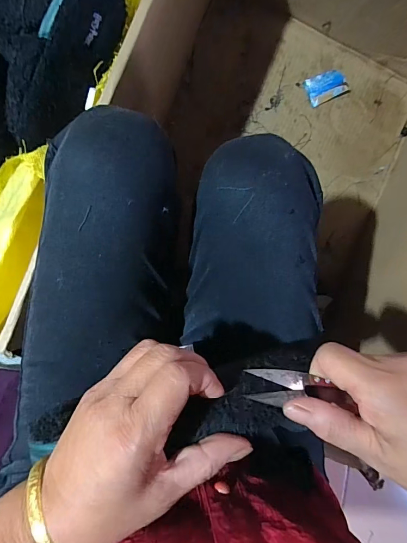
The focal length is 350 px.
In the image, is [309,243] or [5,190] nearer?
[309,243]

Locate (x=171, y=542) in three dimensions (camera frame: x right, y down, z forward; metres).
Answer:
(-0.018, 0.149, 0.191)

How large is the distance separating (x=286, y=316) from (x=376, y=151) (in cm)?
57.7

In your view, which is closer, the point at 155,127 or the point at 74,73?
the point at 155,127

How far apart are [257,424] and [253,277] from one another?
11.3 centimetres

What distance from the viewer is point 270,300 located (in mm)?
288

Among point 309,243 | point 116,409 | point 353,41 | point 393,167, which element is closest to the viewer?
point 116,409

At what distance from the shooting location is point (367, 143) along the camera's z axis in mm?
704

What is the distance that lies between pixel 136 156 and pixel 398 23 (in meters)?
0.571

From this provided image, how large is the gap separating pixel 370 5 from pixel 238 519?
0.703 meters

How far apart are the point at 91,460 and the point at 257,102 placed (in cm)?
68.0

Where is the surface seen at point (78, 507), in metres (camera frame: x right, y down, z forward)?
(-0.063, 0.119, 0.176)

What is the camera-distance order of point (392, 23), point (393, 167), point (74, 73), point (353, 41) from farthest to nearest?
point (393, 167)
point (353, 41)
point (392, 23)
point (74, 73)

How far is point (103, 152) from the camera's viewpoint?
245mm

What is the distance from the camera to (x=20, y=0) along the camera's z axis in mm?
367

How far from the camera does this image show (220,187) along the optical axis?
27.9cm

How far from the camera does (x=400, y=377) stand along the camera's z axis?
18.5 cm

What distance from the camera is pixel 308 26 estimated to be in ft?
2.163

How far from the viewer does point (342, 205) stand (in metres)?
0.703

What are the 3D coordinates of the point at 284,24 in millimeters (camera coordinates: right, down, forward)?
(155, -472, 664)

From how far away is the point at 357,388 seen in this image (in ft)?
0.634
